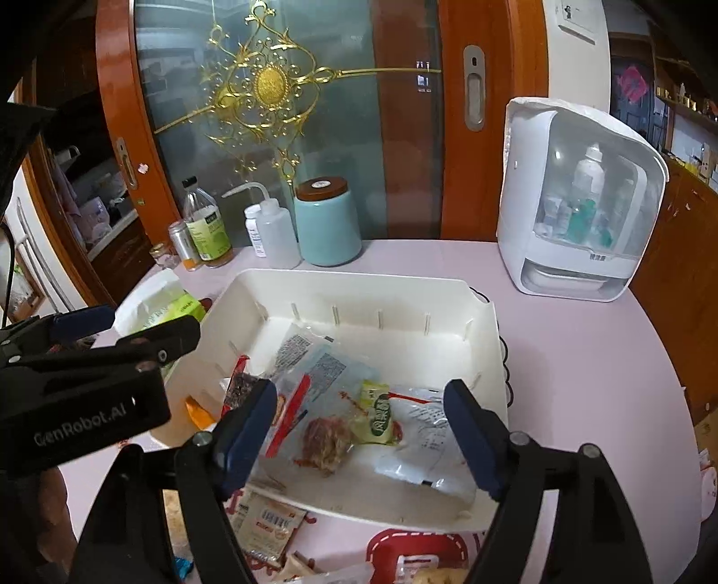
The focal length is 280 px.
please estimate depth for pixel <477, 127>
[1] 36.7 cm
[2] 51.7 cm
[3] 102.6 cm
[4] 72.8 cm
1
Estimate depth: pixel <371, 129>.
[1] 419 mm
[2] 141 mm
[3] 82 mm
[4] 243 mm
1
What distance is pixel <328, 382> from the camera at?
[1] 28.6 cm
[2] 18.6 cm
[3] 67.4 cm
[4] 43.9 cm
1
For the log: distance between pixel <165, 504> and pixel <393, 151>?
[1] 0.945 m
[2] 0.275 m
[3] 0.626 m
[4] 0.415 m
3
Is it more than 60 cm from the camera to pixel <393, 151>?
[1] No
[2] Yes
1
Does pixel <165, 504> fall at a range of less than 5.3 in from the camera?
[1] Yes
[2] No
2
